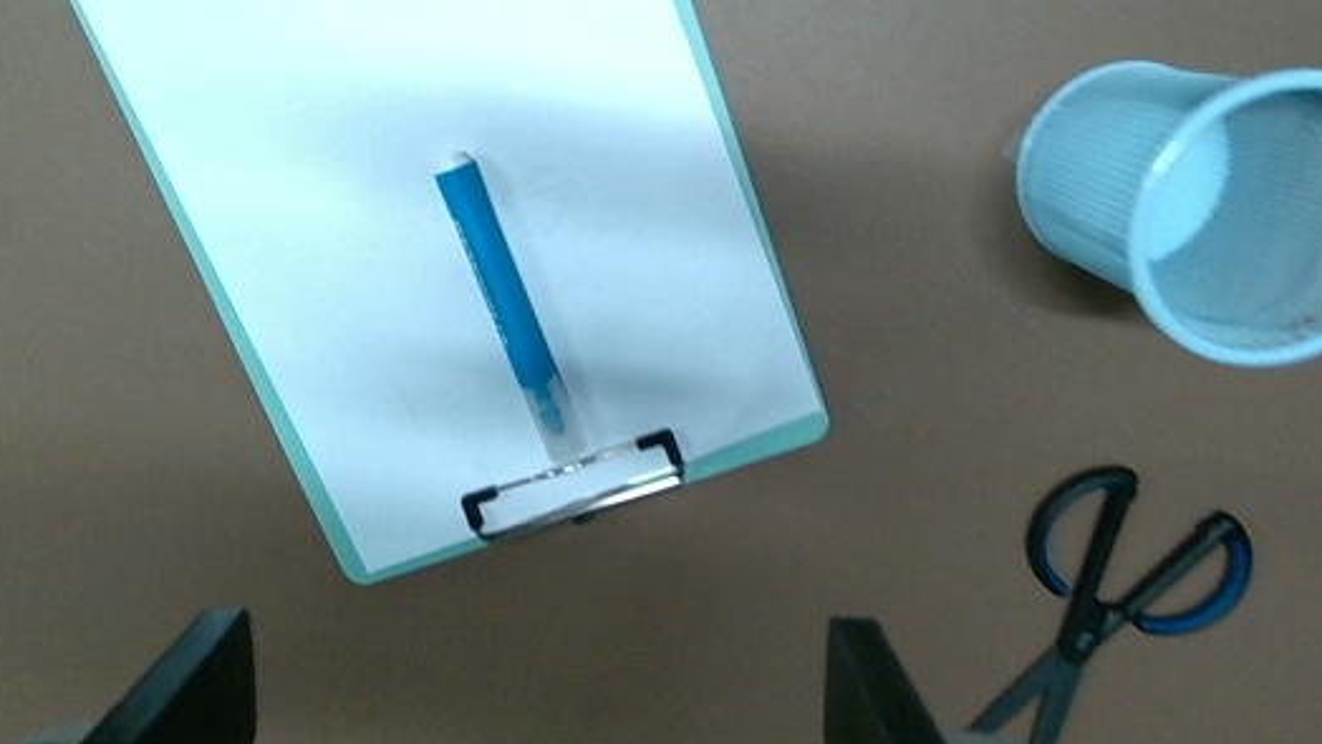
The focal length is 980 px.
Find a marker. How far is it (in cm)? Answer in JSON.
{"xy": [460, 182], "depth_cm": 37.3}
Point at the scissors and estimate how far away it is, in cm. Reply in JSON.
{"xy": [1093, 616], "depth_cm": 42.5}
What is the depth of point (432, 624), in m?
0.440
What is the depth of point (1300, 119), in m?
0.320
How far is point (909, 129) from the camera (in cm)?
37.9
